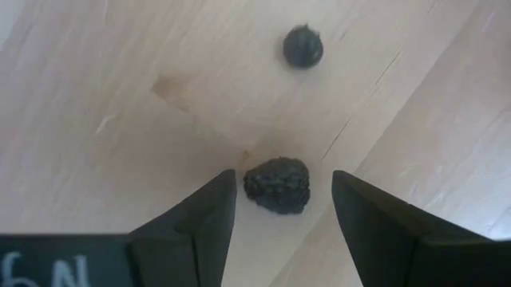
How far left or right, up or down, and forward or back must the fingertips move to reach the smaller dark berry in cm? right by 0.9 cm; up by 5.5 cm; forward by 1.3 cm
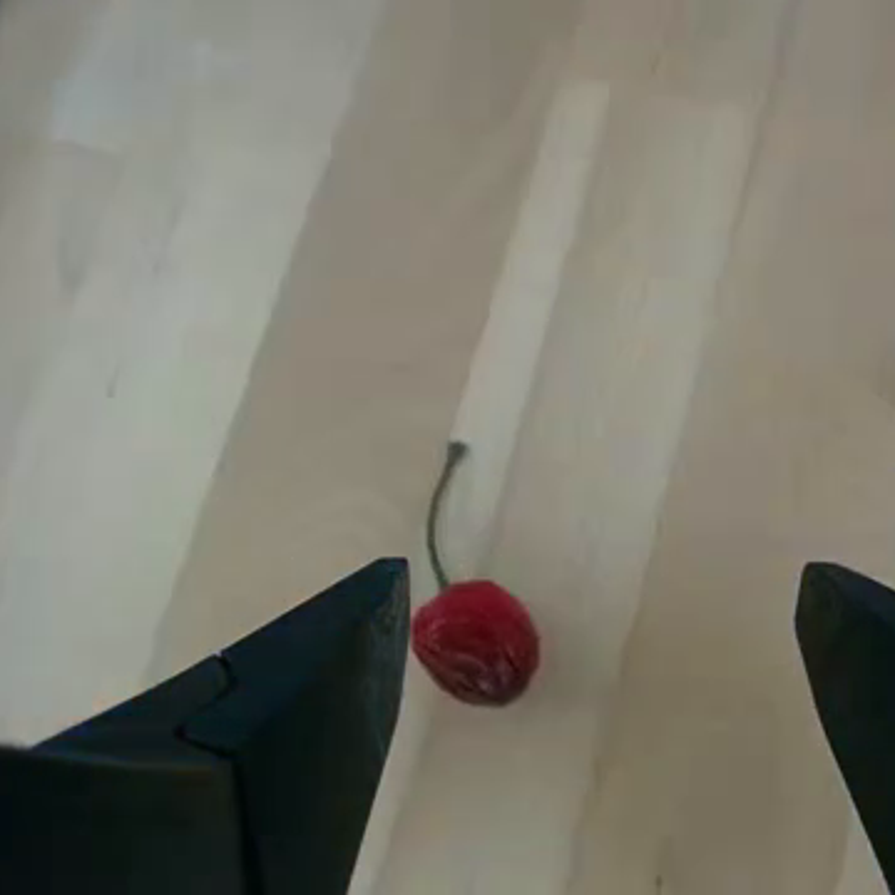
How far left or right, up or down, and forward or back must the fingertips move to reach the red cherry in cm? left by 2.1 cm; down by 2.5 cm; forward by 2.7 cm
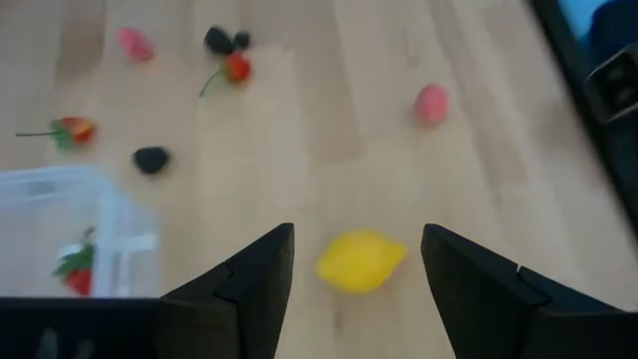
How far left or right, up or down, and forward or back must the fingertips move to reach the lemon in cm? right by 1.6 cm; down by 6.7 cm; forward by 8.7 cm
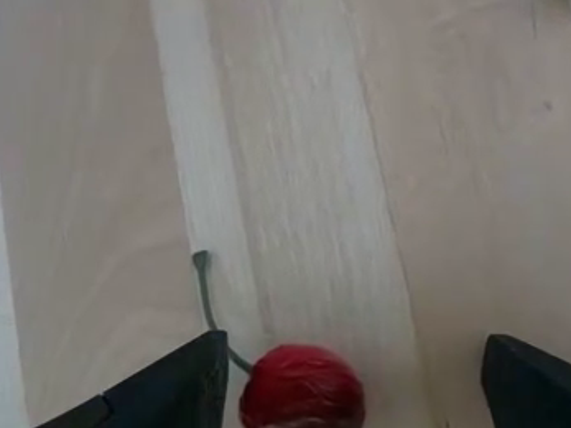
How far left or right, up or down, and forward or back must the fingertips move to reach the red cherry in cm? left by 1.2 cm; down by 0.3 cm; back by 1.1 cm
